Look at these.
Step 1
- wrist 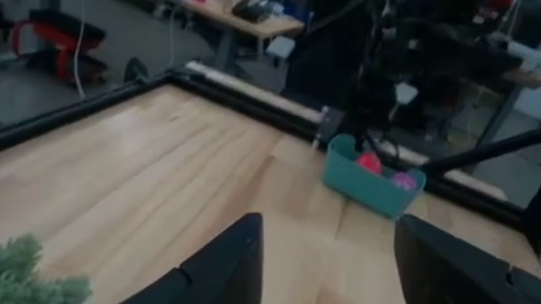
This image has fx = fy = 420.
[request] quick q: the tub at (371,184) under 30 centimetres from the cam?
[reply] No.
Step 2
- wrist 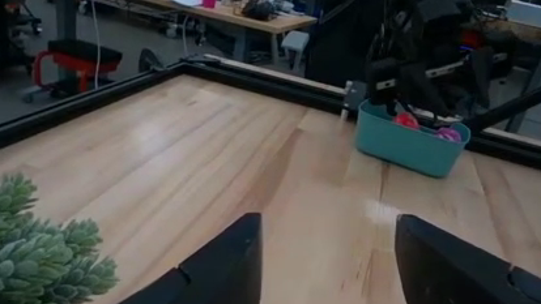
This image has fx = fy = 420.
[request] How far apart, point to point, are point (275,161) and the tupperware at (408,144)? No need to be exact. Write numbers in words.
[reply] Nineteen centimetres.
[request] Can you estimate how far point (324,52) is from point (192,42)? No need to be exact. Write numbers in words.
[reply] Two hundred twenty-three centimetres.
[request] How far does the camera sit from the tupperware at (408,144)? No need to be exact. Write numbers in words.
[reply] Fifty-seven centimetres.
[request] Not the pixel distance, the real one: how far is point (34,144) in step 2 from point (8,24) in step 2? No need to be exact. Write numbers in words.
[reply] Three hundred seven centimetres.
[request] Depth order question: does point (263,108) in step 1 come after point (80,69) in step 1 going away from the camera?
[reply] No.
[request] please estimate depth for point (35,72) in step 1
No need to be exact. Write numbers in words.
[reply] Two hundred seventy-seven centimetres.
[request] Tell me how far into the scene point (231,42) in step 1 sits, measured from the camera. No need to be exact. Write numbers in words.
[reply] Two hundred forty-three centimetres.
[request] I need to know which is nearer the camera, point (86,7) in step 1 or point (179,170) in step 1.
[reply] Point (179,170) in step 1.
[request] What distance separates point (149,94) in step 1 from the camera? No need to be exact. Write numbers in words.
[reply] Seventy-seven centimetres.
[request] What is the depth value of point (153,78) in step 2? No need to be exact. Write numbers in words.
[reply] Seventy-two centimetres.
